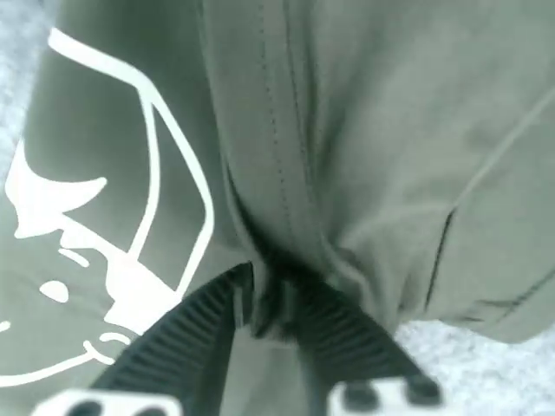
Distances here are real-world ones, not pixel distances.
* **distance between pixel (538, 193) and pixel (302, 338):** 9.4 cm.
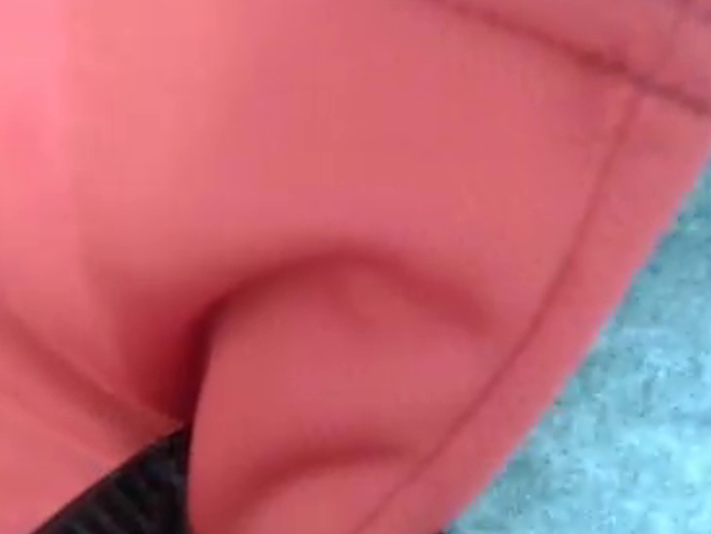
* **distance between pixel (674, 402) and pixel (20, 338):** 9.6 cm.
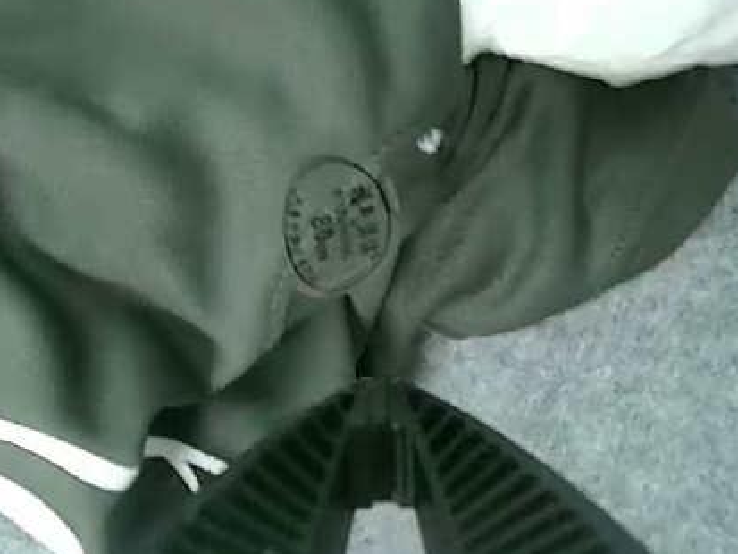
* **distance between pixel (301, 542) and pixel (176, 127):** 8.1 cm.
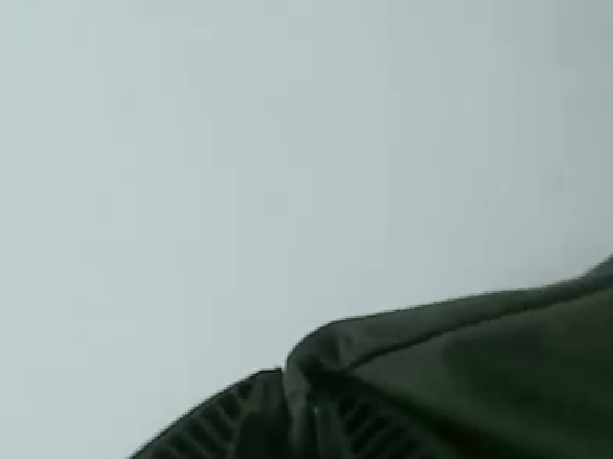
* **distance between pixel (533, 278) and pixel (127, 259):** 32.1 cm.
